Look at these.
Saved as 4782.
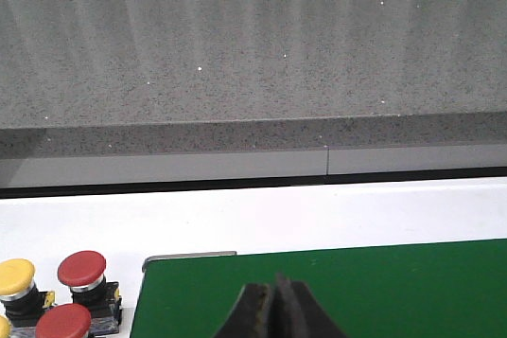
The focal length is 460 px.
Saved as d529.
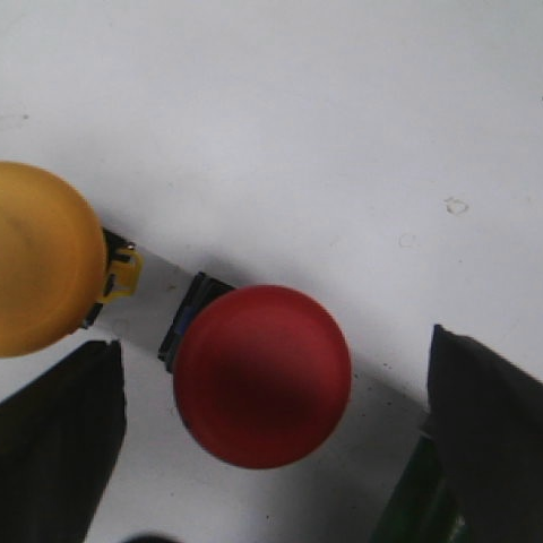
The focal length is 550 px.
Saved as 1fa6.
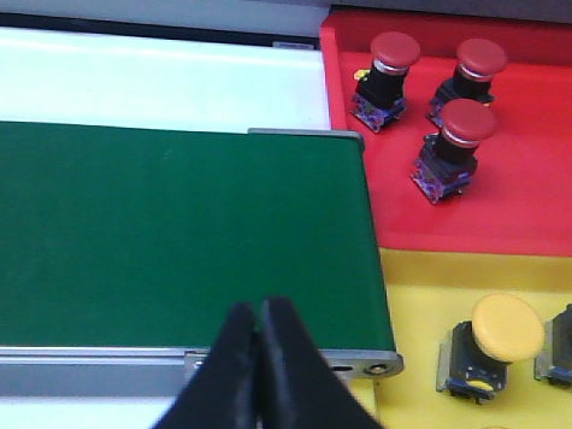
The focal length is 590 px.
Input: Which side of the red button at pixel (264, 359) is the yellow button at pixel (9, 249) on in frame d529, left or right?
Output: left
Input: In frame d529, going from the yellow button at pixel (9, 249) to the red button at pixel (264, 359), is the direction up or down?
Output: down
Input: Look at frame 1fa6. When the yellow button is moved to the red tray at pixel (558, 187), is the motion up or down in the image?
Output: up
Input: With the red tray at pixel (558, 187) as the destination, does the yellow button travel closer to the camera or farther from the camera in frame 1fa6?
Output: farther
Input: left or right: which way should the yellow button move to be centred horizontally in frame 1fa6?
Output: left
